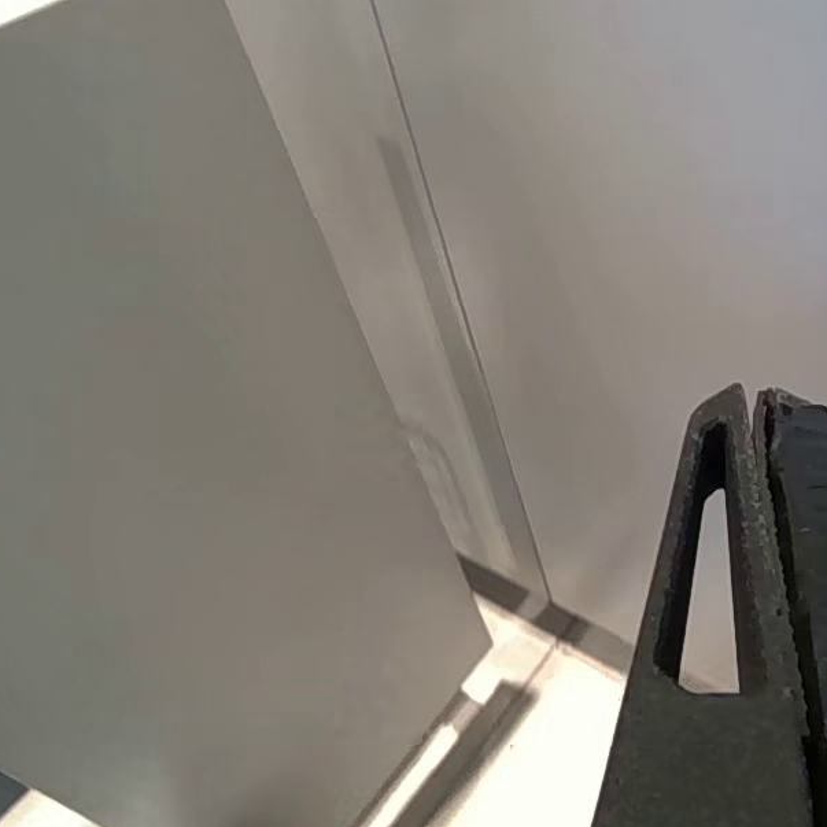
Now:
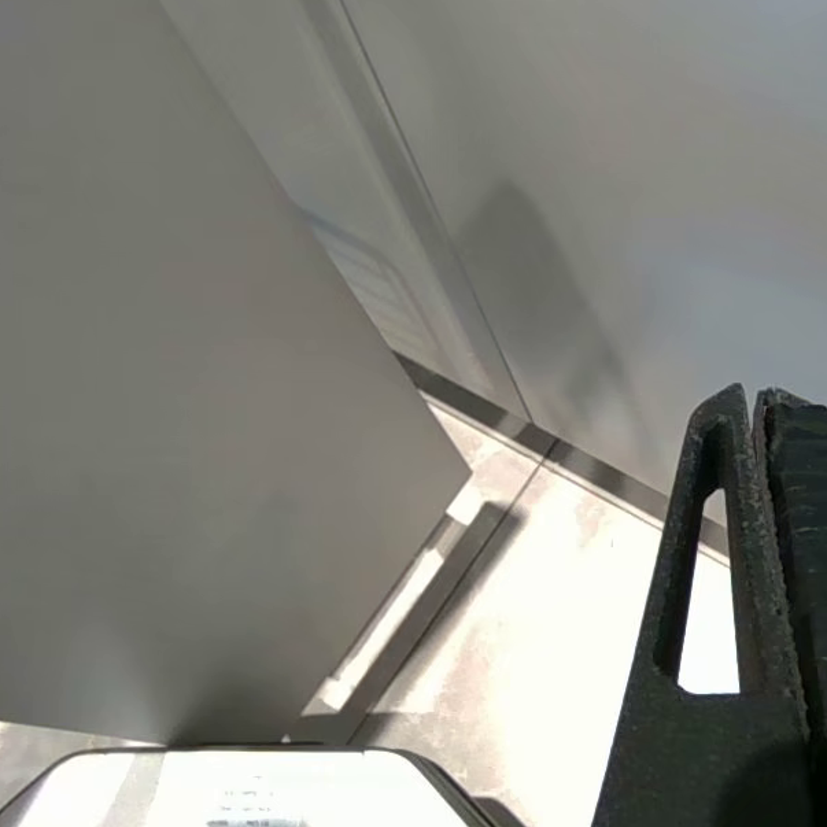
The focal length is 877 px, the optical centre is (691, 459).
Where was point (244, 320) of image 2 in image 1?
[332, 471]
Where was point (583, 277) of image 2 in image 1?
[608, 448]
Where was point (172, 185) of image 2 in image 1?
[303, 357]
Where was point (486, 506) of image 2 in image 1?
[501, 686]
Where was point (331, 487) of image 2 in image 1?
[372, 637]
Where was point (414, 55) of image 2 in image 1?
[494, 271]
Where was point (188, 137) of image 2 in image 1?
[321, 323]
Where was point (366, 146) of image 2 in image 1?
[442, 344]
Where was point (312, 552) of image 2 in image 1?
[347, 700]
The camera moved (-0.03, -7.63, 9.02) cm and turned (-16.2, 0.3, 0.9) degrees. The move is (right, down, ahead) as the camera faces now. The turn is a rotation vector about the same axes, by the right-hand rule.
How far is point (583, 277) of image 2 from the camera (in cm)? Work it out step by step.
Match in image 1: (608, 448)
Lens distortion: small
Corrected for the turn = (608, 448) rotated by (16.2, -0.3, -0.9) degrees = (597, 194)
Disparity in y = 194 - 277 = -83 px
Pixels from centre = 194 - 459 = -265 px
Depth = (focal length * move down - pixels from centre * move ahead) / disparity = (877 * (-7.63) - (-265) * 9.02) / (-83) = (-6691.51 - (-2390.3)) / (-83) = -4301.21 / (-83) = 51.8 cm
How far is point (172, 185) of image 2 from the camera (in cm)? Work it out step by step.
Match in image 1: (303, 357)
Lens distortion: too large to triangulate
Estimated depth ≈ 39.5 cm
